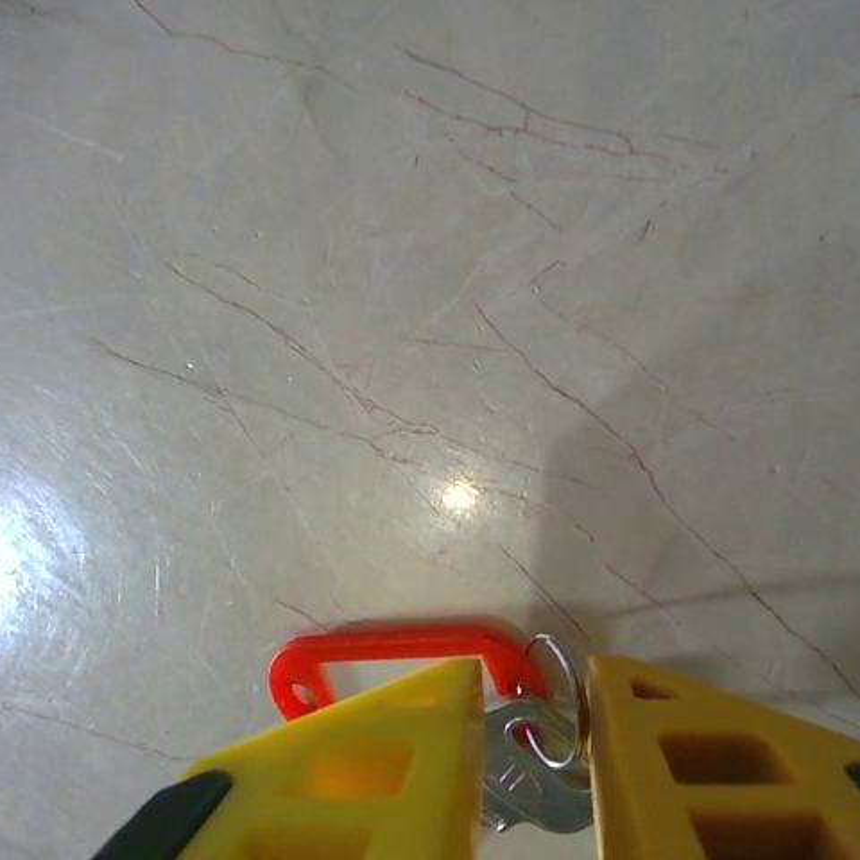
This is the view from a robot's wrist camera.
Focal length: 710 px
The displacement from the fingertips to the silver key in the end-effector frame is 0 cm to the right, 2 cm down and 0 cm forward.
